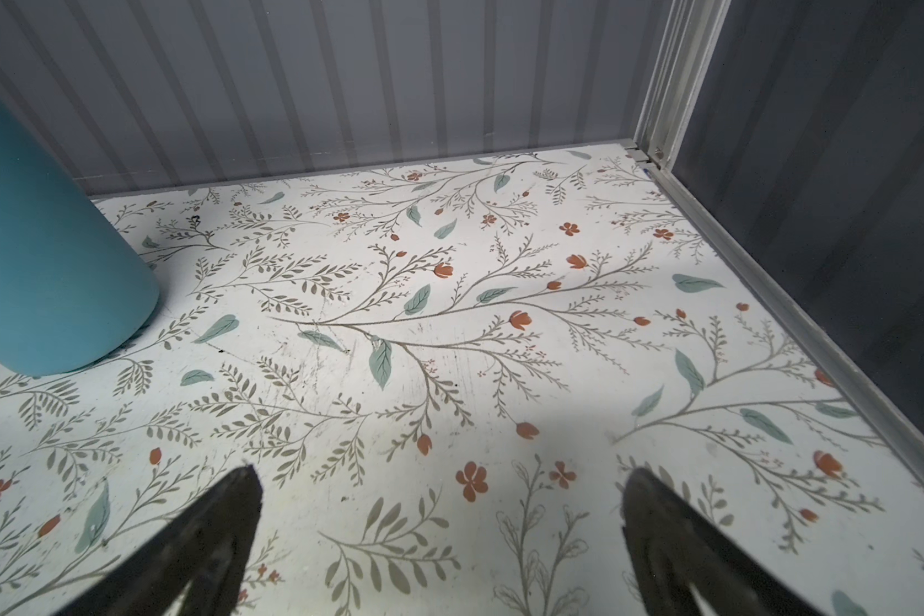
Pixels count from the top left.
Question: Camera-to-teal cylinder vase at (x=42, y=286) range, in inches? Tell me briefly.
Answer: Maybe 8.6 inches.

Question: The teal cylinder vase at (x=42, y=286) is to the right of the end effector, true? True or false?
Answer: false

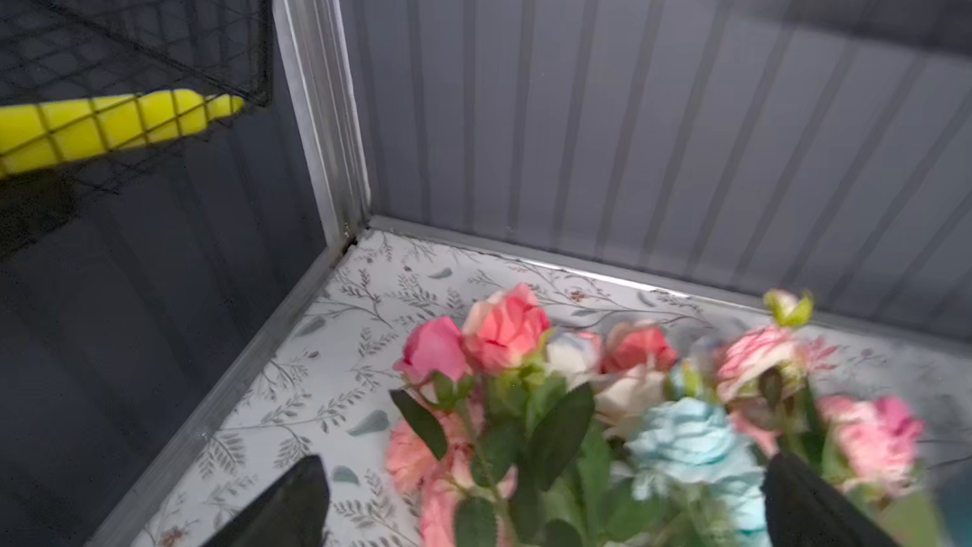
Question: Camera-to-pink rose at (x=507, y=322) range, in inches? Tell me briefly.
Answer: Maybe 12.7 inches.

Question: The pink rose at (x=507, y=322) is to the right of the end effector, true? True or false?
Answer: false

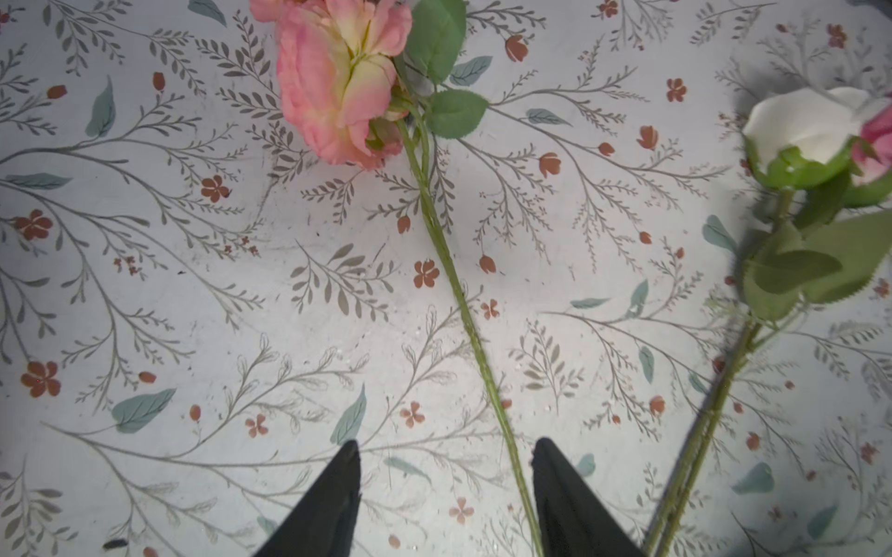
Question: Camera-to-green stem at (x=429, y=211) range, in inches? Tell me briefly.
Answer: Maybe 7.0 inches.

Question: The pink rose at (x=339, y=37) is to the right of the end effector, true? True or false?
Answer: false

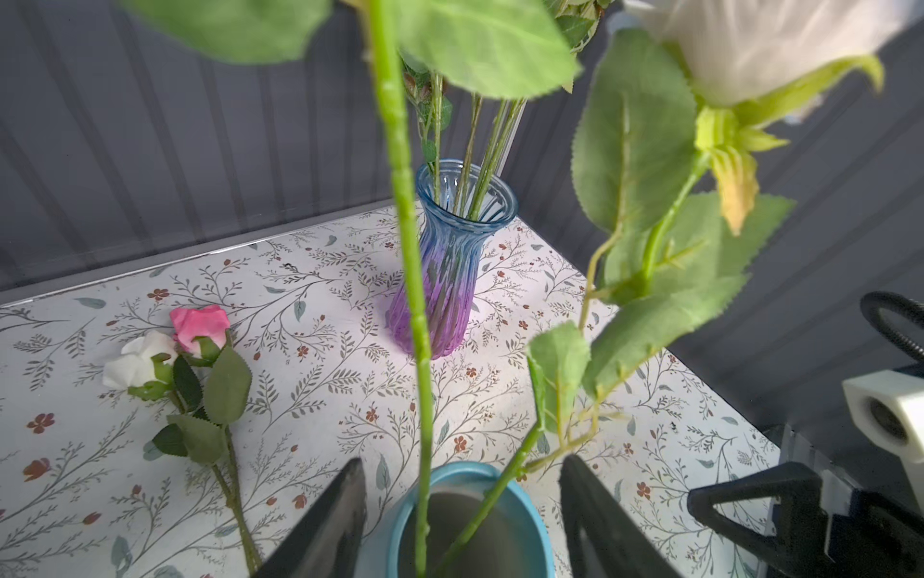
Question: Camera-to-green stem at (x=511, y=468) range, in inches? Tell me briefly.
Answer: Maybe 5.7 inches.

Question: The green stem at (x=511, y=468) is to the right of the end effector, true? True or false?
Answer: true

